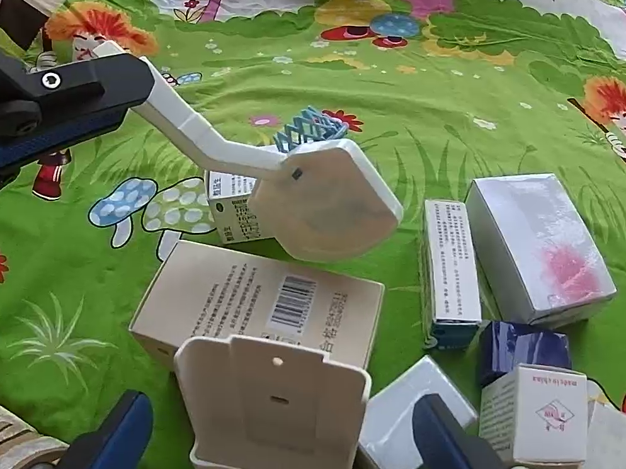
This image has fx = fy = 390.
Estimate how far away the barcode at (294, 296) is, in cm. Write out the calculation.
Physical size ≈ 2.2 cm
Opposite edges: (285, 329), (300, 277)
Size in the image = √((300 − 285)² + (329 − 277)²) = 54 px
Distance = focal length × physical size ÷ size in the image = 390 × 2.2 ÷ 54 = 15.9 cm
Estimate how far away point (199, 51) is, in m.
0.369
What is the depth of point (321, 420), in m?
0.135
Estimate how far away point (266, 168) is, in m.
0.142
